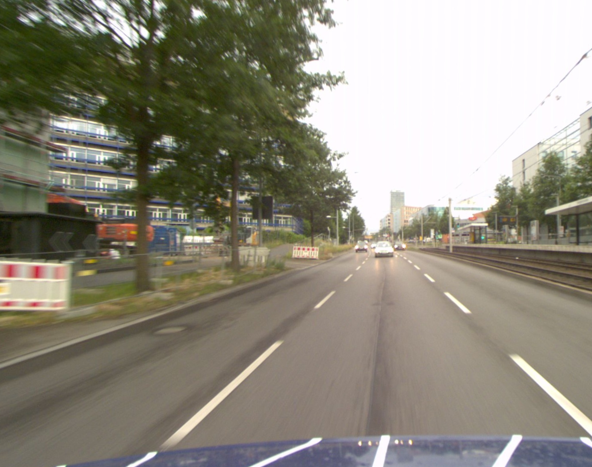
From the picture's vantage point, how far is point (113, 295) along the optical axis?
1208 cm

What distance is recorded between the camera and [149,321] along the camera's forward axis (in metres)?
9.31

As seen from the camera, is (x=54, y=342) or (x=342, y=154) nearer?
(x=54, y=342)

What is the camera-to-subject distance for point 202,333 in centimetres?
801

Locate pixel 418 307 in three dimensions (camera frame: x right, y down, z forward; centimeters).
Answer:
(295, 175, 875)

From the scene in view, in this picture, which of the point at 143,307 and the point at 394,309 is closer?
the point at 394,309

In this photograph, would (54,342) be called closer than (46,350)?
No

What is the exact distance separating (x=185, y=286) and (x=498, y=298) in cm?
998

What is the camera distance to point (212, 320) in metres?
9.25

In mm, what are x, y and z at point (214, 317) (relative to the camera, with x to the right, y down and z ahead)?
(-1720, 1936, 9572)

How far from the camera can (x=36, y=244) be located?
18753 mm

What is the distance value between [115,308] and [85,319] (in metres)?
1.08

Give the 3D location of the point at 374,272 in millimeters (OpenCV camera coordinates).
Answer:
(4014, 1944, 18790)

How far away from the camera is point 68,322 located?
877 centimetres

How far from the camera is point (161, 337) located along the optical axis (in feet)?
26.2

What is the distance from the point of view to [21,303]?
10.3 meters

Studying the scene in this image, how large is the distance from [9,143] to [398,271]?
60.4 ft

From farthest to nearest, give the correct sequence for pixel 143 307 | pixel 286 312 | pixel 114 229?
pixel 114 229, pixel 143 307, pixel 286 312

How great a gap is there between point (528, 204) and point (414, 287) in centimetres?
6465

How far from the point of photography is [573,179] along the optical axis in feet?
141

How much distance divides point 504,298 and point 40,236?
18419mm

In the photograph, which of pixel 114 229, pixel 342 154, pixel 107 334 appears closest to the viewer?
pixel 107 334

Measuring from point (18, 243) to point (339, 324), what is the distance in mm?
20113
